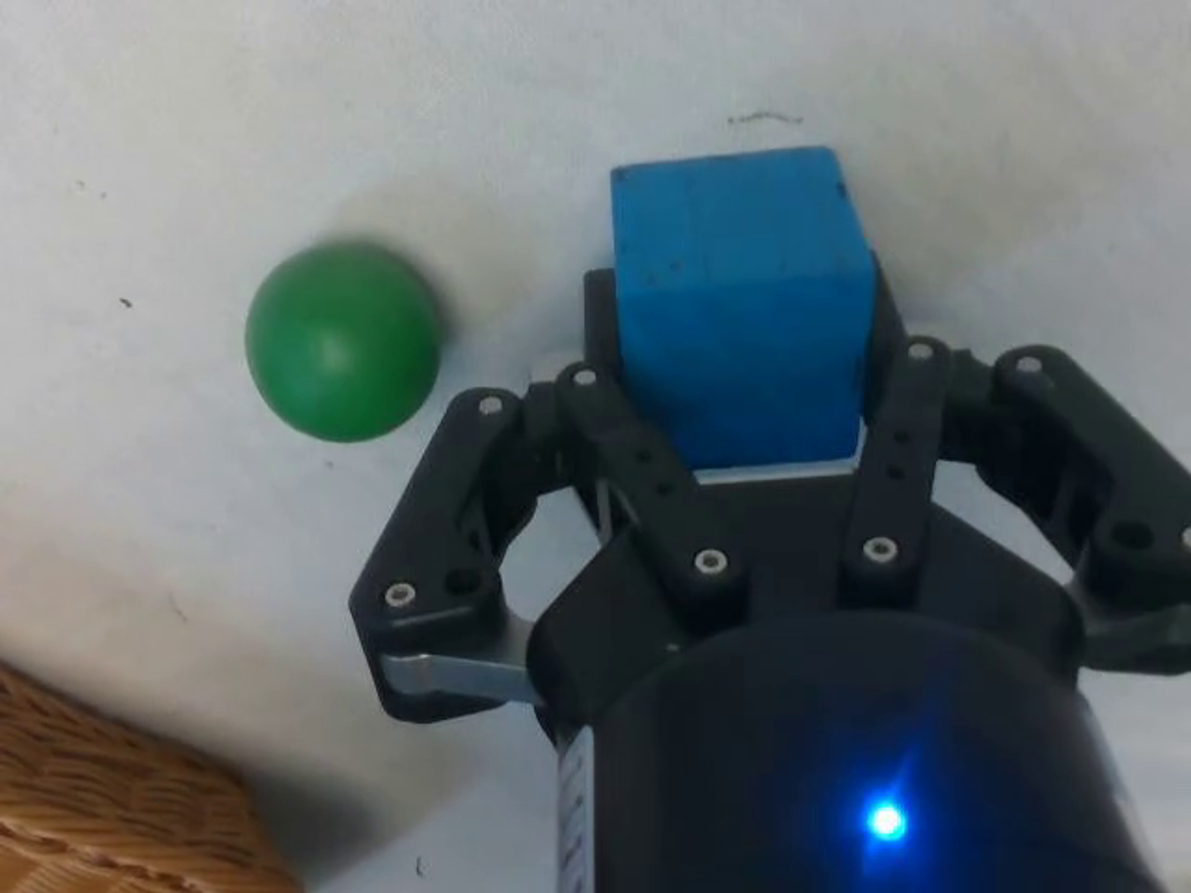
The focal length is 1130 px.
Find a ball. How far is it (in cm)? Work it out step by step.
Location: (343, 339)
Endpoints: (322, 439), (364, 243)
Apparent size = √((364 - 322)² + (439 - 243)²) = 200 px
Real size ≈ 4.4 cm
Distance from the camera = focal length × real size / apparent size = 1130 × 4.4 / 200 = 24.9 cm
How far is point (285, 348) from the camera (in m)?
0.236
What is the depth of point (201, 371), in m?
0.288
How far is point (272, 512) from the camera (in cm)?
32.3
